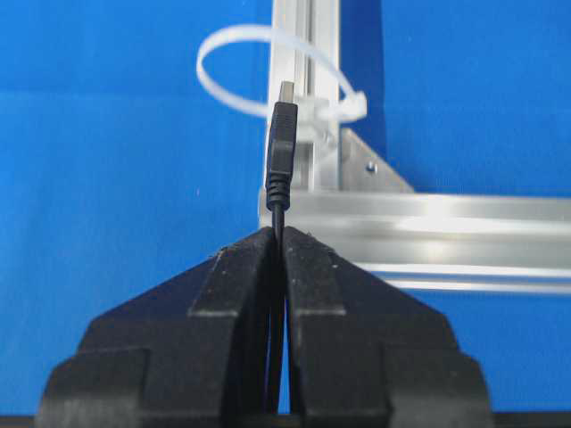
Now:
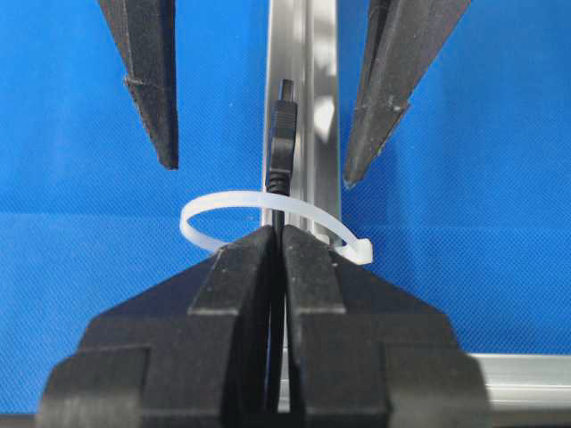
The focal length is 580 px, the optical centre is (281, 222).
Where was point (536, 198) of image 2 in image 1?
[528, 81]
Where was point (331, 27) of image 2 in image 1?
out of view
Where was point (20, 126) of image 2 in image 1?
[53, 25]
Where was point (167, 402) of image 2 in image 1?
on the gripper
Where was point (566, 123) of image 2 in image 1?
[559, 16]
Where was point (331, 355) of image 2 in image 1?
on the gripper
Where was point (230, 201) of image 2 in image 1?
[243, 36]
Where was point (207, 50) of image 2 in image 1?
out of view
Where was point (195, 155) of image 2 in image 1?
hidden
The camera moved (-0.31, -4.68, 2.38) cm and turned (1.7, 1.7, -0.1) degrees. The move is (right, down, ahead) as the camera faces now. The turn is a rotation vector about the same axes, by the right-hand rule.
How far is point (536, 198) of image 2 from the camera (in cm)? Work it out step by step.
In image 1: (528, 81)
Lens distortion: small
Without the rotation = (528, 81) rotated by (-1.7, -1.7, 0.1) degrees = (507, 101)
Disparity in y = 101 - 198 = -97 px
Pixels from centre = 101 - 222 = -121 px
Depth = (focal length · move down - pixels from centre · move ahead) / disparity = (580 · (-4.68) - (-121) · 2.38) / (-97) = (-2714.4 - (-287.98)) / (-97) = -2426.42 / (-97) = 25.0 cm
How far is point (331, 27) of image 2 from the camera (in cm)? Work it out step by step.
In image 1: out of view, so can't triangulate
Depth by eye ≈ 25.9 cm
